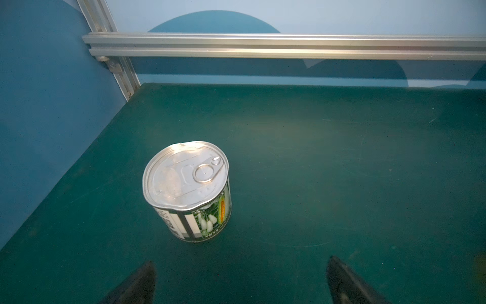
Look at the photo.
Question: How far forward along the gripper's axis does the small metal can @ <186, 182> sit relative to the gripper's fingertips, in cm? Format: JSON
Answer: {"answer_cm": 6.2}

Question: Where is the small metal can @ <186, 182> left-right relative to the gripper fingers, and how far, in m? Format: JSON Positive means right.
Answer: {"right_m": -0.043}

